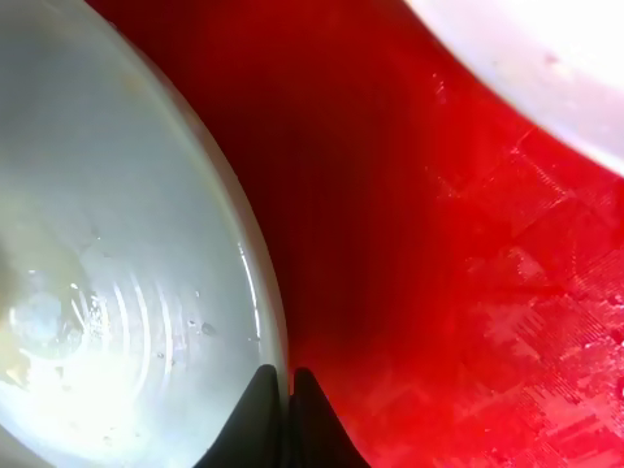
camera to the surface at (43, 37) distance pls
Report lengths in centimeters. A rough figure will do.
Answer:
Roughly 9 centimeters from the viewpoint.
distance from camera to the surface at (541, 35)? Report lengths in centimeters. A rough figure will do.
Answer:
Approximately 7 centimeters.
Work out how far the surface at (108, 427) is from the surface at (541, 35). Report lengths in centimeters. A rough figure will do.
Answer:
Approximately 15 centimeters.
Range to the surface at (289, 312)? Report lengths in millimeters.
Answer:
Maybe 103 millimeters.
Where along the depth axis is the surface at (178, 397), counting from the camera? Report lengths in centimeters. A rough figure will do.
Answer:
About 11 centimeters from the camera.
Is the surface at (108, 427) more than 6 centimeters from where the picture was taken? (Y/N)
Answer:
Y
